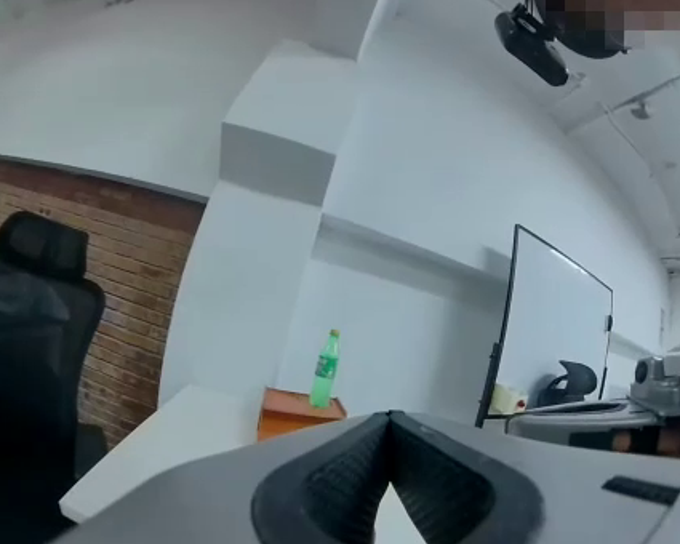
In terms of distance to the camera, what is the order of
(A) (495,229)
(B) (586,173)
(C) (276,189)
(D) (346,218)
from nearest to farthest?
(C) (276,189)
(D) (346,218)
(A) (495,229)
(B) (586,173)

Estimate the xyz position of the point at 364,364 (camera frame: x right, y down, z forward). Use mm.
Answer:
(101, 414, 1030)

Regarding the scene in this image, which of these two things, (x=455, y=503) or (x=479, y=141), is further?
(x=479, y=141)

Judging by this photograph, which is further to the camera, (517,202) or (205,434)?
(517,202)

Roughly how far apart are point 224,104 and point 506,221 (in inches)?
58.91

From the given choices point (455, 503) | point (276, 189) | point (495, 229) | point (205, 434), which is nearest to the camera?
point (455, 503)

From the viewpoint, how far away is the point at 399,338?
1.074m

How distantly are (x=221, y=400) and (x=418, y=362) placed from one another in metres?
0.860

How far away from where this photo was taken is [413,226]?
994 mm

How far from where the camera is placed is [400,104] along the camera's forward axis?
108.6cm

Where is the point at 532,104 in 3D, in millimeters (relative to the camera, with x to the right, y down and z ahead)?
(1466, -1423, 1387)

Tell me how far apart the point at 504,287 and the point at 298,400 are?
122.7 centimetres

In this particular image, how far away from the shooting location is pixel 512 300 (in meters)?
0.877

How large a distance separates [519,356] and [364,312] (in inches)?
29.19

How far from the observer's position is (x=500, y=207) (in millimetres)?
1118

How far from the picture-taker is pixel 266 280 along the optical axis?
0.833 m

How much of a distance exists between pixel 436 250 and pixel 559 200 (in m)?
1.212

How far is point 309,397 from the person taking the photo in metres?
0.681

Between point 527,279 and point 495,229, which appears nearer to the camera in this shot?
point 527,279

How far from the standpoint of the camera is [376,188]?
38.87 inches

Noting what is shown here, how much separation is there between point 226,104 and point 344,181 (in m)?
0.660

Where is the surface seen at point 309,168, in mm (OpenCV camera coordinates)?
(-109, -354, 815)

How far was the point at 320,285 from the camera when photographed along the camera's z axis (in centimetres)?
104.9
